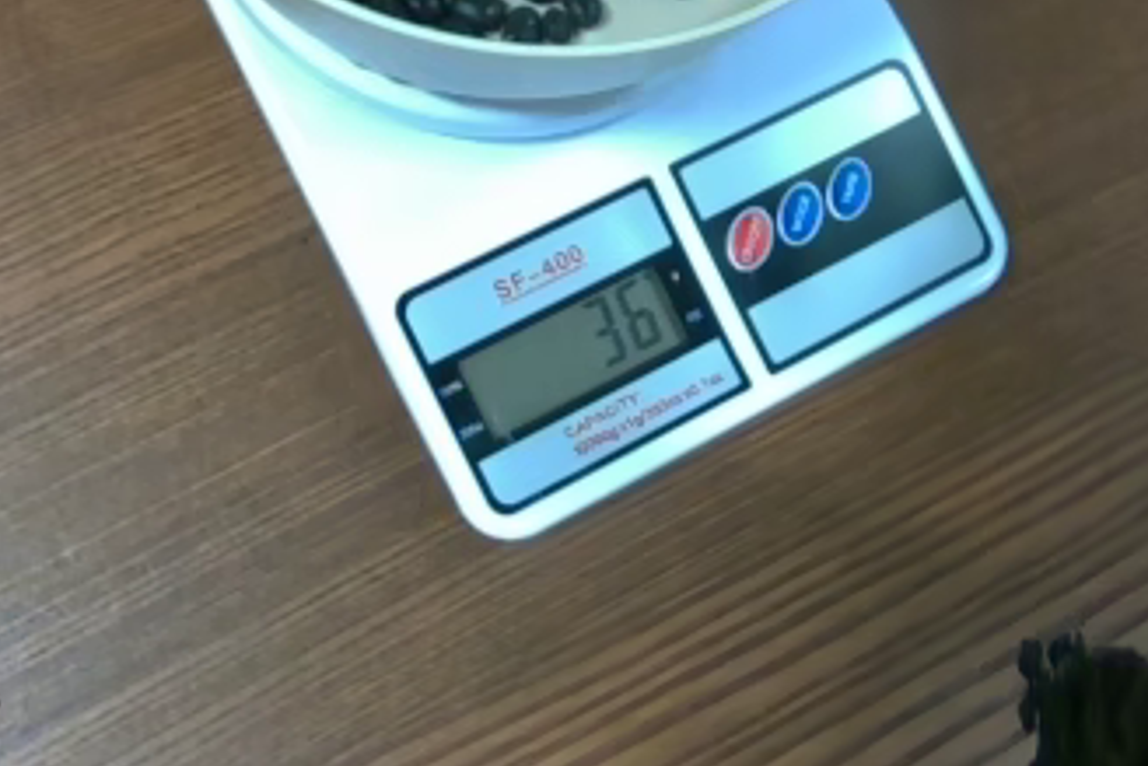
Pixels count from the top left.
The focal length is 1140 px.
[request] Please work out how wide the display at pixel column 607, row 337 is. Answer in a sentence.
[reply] A gripper closing on the display at pixel column 607, row 337 needs an opening of about 2.0 cm.
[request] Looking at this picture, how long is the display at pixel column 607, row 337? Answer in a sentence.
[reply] Along its longest axis, the display at pixel column 607, row 337 measures 5.1 cm.
